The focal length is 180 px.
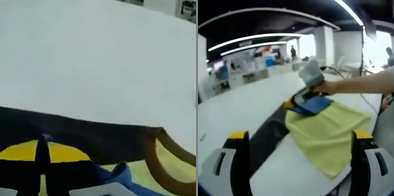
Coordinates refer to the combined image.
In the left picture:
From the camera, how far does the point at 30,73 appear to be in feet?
1.055

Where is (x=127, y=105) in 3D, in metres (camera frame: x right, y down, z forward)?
(0.049, 0.012, 0.289)

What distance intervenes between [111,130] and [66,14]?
53.3 centimetres

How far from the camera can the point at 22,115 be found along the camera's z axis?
242 millimetres

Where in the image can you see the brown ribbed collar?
[183,166]

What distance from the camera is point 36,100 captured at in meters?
0.272

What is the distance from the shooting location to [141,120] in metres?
0.267

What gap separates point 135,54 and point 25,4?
653 mm

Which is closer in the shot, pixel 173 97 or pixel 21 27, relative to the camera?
pixel 173 97

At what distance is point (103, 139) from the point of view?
23.1cm

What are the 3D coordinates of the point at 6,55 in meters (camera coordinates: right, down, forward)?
(-0.214, -0.099, 0.364)

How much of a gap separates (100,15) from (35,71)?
16.63 inches

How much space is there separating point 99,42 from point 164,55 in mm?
179

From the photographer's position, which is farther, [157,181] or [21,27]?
[21,27]

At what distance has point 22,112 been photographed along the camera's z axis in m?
0.247

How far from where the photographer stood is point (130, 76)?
347 millimetres

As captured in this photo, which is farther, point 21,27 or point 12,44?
point 21,27

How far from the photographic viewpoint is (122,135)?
0.783 feet
